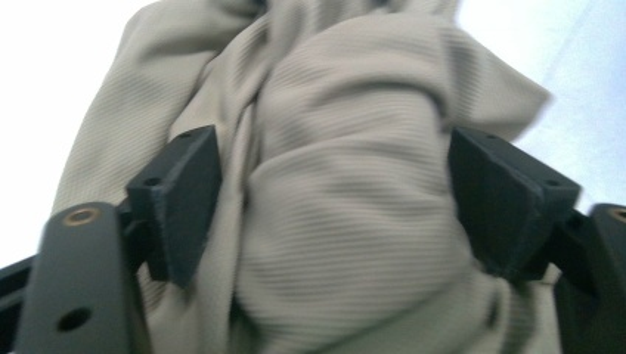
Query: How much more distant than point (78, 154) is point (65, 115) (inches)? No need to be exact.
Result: The gap is 1 inch.
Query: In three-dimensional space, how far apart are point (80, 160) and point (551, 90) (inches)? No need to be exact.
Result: Approximately 9 inches.
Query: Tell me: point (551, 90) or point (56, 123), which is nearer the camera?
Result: Point (56, 123) is closest.
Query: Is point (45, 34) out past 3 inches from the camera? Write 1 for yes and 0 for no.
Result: 1
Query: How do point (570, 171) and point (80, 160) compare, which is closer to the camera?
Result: Closer: point (80, 160)
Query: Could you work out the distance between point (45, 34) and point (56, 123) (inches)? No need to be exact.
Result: My estimate is 2 inches.
